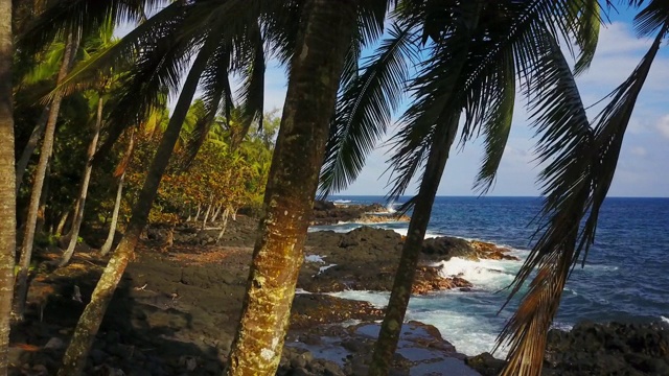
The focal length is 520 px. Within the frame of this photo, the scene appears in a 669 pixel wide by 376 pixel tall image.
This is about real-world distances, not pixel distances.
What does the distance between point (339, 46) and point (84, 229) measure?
844 inches

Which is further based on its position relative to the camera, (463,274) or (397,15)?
(463,274)

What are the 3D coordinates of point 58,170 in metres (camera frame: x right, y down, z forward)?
(-9.25, -0.58, 17.31)

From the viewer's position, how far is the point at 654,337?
13.4m

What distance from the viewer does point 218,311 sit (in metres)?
14.7

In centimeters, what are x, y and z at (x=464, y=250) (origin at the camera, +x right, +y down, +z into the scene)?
(803, 384, 3194)

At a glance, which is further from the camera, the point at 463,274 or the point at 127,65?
the point at 463,274

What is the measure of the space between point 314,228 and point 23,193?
36377mm

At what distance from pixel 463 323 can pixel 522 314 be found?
613 inches

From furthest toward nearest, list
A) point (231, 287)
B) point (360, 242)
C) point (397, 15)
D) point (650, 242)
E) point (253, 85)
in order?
point (650, 242) > point (360, 242) > point (231, 287) > point (253, 85) > point (397, 15)

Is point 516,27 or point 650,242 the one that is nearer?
point 516,27

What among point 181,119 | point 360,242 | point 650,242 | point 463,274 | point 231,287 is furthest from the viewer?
point 650,242

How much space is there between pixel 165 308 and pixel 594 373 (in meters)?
10.4

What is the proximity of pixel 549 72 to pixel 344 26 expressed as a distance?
169cm

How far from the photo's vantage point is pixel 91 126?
16.6m

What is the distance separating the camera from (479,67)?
3459mm

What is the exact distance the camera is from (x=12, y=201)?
11.6ft

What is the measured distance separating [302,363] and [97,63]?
745 centimetres

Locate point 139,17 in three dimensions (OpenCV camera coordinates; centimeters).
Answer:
(-234, -205, 622)

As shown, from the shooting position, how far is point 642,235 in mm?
55031

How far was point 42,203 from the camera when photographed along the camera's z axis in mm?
16281

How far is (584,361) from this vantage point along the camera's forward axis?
1229 cm

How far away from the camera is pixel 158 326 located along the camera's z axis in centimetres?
1132
